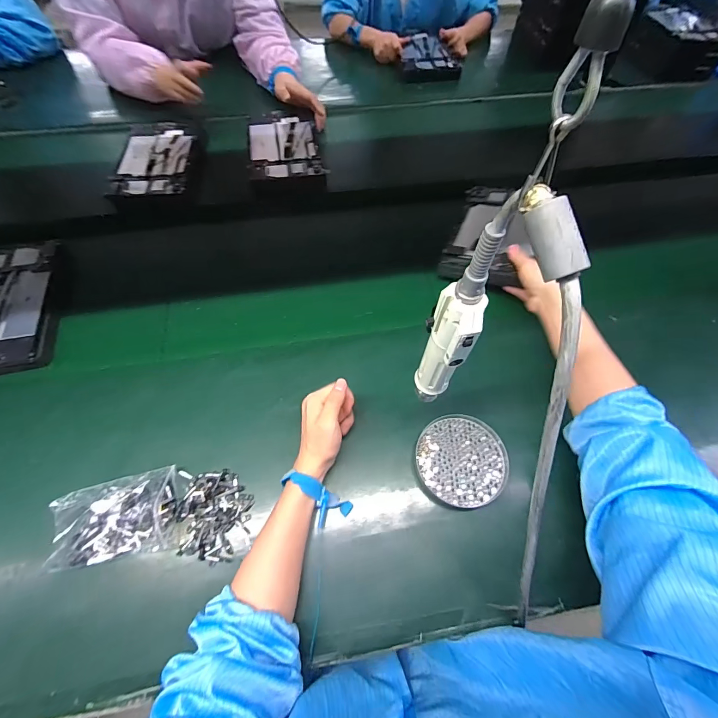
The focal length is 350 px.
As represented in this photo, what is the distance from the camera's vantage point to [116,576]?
1.307ft

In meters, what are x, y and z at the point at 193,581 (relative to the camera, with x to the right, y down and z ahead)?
(-0.188, 0.254, 0.402)

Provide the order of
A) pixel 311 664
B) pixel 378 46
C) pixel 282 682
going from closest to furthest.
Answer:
pixel 282 682 → pixel 311 664 → pixel 378 46

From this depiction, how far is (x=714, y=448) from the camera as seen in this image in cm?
47.2

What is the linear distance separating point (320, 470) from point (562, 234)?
1.131 ft

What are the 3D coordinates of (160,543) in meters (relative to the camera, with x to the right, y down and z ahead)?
(-0.231, 0.213, 0.409)

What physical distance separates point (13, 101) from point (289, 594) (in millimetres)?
1368

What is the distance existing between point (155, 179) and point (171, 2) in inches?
20.83

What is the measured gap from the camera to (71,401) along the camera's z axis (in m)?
0.510

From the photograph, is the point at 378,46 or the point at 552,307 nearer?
the point at 552,307

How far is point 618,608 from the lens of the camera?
277mm

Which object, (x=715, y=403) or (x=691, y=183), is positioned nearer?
(x=715, y=403)

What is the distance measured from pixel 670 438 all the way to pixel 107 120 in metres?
1.572

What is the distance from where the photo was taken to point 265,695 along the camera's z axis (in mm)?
307

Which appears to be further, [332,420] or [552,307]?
[552,307]

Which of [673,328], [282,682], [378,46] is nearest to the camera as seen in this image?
[282,682]

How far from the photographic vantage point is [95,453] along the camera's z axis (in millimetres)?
478

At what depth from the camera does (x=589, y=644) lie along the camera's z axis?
0.253 meters

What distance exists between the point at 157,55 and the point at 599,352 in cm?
108.7

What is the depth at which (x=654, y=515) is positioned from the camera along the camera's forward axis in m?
0.302

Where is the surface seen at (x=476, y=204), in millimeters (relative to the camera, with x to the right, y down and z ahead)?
(222, -292, 666)

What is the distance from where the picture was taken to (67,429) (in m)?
0.490

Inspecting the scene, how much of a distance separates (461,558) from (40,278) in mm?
757
